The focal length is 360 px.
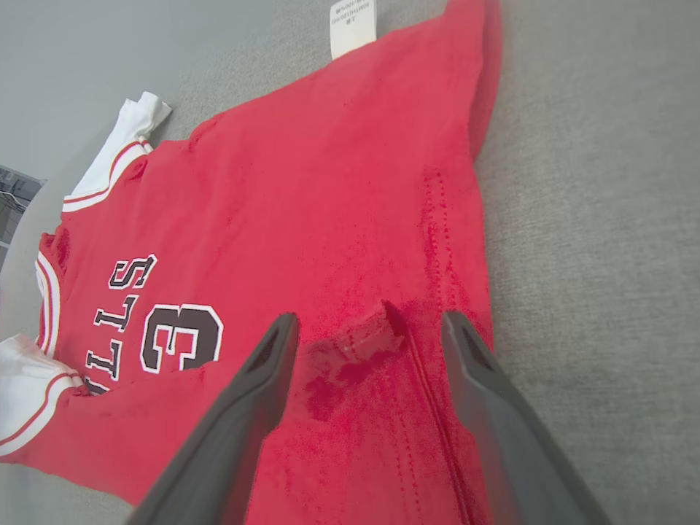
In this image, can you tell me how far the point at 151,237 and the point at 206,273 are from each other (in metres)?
0.075

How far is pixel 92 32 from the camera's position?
625 mm

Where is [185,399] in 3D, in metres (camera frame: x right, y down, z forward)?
(-0.082, 0.068, 0.181)

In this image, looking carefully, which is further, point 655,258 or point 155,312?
point 155,312

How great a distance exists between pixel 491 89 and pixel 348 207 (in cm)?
8.0

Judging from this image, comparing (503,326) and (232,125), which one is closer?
(503,326)

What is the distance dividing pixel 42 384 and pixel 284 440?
0.750ft

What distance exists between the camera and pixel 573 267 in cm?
11.5

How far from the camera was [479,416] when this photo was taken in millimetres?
75

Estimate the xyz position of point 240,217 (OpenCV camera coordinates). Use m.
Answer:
(-0.060, -0.024, 0.199)

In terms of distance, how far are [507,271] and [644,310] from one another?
0.134 feet

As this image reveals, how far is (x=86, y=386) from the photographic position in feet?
0.815

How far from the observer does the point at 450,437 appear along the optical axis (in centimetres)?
11.6

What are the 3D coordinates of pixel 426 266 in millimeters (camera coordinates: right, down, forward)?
(28, 2, 133)

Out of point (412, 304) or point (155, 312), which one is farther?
point (155, 312)

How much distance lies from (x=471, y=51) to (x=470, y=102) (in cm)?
2.7

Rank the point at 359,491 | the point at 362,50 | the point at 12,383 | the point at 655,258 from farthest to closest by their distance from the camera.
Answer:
the point at 12,383, the point at 362,50, the point at 359,491, the point at 655,258

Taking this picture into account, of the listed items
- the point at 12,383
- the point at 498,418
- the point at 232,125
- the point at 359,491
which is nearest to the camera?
the point at 498,418

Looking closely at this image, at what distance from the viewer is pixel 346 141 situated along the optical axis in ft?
0.566

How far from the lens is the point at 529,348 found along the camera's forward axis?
115 mm

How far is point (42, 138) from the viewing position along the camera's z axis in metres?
0.899

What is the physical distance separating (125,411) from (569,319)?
0.738 feet

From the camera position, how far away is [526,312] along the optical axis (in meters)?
0.119
